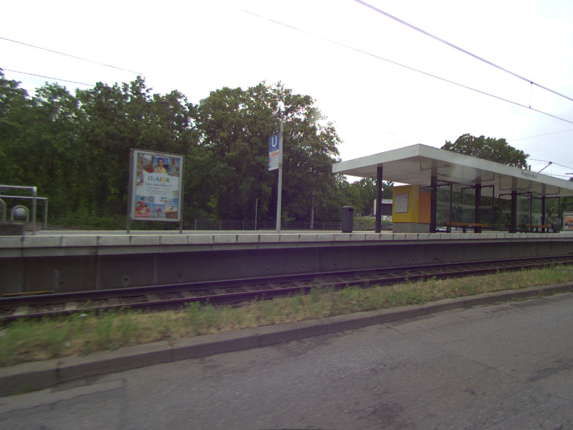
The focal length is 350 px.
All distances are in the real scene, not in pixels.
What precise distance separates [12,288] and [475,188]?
62.9 ft

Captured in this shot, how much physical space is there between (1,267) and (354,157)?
40.1 feet

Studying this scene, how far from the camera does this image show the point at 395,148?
1314 cm

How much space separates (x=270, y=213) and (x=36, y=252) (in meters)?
30.1

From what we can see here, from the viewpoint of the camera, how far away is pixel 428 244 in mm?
13322

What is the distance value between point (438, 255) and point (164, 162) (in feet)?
34.4

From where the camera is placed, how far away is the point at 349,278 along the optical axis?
9.21 metres

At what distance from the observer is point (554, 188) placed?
1896 centimetres

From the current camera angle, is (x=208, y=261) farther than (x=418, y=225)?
No

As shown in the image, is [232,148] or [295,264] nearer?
[295,264]

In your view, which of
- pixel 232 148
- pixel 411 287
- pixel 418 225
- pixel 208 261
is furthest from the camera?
pixel 232 148

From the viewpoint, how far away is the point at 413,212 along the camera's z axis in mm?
15158

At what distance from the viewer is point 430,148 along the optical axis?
12.7 m

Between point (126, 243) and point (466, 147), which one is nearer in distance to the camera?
point (126, 243)

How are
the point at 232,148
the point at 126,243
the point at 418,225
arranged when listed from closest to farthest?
the point at 126,243, the point at 418,225, the point at 232,148

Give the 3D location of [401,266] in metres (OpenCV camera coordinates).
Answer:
(3.53, 1.51, 10.67)

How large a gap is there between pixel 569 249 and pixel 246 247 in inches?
762

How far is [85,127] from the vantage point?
3454 cm

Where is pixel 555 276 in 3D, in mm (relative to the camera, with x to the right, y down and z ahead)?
(6657, 1469, 8487)

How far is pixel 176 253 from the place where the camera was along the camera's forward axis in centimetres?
867

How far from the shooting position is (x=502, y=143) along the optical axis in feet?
171

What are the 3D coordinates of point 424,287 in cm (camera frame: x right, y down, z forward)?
(262, 133, 661)

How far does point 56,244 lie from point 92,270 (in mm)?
1070
